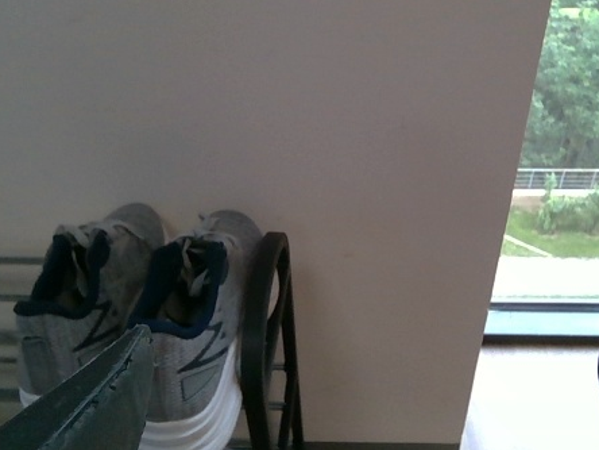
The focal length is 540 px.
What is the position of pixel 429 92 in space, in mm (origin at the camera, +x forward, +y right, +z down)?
(488, 120, -122)

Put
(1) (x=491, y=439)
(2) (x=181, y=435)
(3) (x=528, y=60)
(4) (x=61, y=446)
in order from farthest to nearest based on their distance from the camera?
(1) (x=491, y=439) > (3) (x=528, y=60) > (2) (x=181, y=435) > (4) (x=61, y=446)

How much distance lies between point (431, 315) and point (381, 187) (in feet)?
0.62

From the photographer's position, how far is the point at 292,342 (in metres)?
0.62

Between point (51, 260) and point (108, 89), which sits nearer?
point (51, 260)

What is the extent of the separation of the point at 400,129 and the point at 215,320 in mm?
259

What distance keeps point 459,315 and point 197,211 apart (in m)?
0.33

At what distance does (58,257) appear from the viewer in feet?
1.33

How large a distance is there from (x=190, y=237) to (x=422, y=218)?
0.825 ft

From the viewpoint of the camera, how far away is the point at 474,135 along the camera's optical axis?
0.51m

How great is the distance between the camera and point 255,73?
0.49 meters

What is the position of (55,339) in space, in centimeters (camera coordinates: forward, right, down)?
(38.9, -17.1, 8.1)

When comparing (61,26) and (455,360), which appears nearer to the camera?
(61,26)

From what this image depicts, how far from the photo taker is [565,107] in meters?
0.88

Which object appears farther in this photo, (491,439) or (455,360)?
(491,439)

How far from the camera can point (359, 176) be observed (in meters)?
0.54

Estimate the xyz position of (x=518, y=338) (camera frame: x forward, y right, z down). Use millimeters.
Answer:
(1157, 485, 251)

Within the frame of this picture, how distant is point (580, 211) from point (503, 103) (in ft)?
2.09

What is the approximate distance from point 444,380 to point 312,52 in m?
0.47

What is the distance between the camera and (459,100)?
1.606 feet

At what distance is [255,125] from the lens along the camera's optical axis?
521 millimetres

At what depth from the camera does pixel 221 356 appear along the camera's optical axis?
15.09 inches

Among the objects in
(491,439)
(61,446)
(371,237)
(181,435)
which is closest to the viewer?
(61,446)
